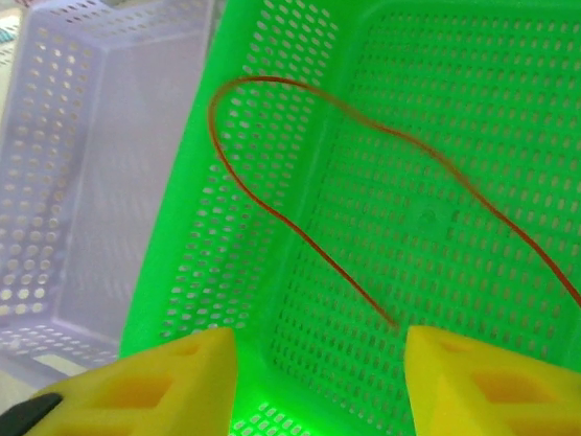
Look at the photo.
gripper to the green basket at (286, 46) move?? left right up down fwd back
Reply in plain English.
Answer:
Move 20 mm to the left, 40 mm up and 221 mm forward.
